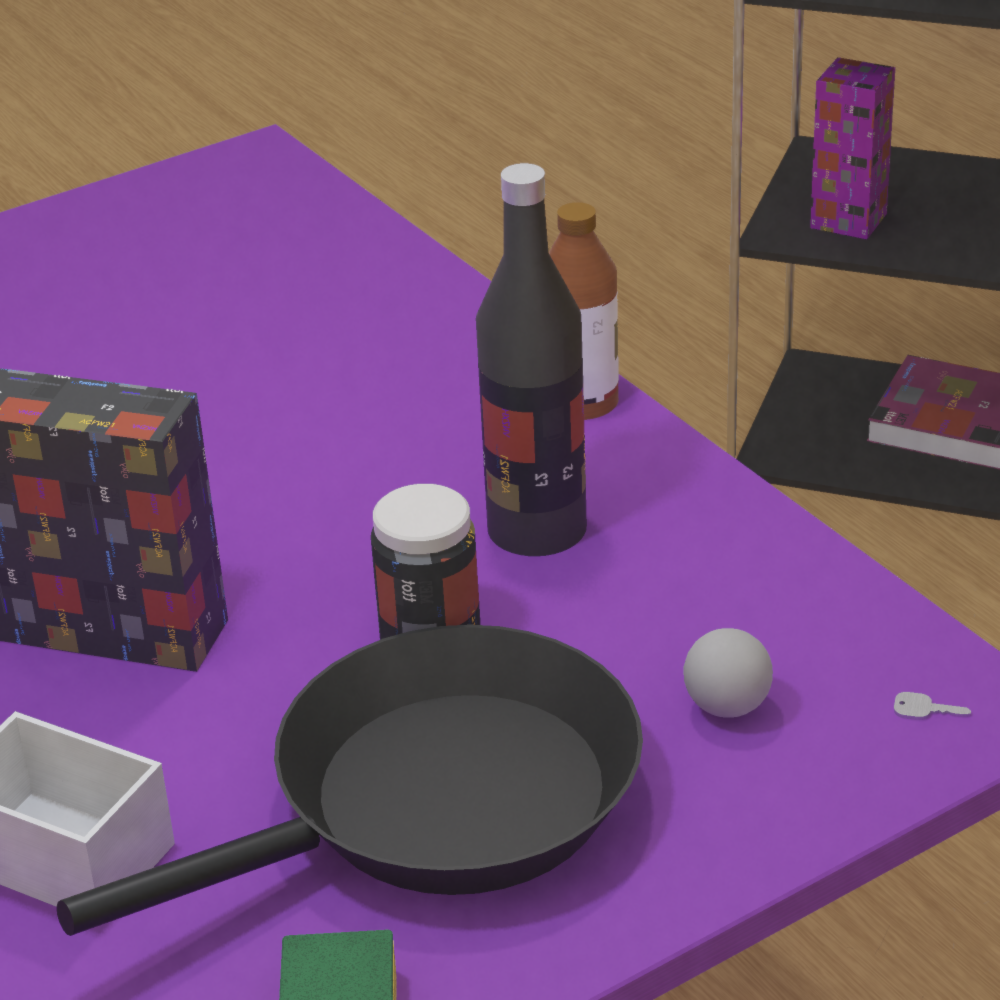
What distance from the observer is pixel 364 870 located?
1493mm

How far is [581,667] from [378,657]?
0.460 feet

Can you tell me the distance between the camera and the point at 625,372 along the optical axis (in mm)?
3139

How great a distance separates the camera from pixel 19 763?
5.087ft

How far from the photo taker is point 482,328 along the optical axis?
5.501 feet

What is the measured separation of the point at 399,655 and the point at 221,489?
29.9cm

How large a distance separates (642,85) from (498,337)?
2262 mm

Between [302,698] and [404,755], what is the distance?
0.258 ft

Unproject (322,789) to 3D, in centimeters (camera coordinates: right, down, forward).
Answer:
(-11.7, 19.2, 156.2)

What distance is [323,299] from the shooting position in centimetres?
209.0

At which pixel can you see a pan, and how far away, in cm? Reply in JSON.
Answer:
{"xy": [428, 769], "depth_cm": 157.3}

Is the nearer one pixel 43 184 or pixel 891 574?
pixel 891 574

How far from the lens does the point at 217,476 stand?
6.141ft

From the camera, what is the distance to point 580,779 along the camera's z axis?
1.56 m

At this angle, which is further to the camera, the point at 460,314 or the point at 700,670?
the point at 460,314

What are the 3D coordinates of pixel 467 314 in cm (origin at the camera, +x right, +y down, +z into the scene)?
(-2.8, -16.2, 205.9)

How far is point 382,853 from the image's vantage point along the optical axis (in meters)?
1.51

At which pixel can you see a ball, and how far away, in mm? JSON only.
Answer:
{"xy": [728, 672], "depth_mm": 1571}
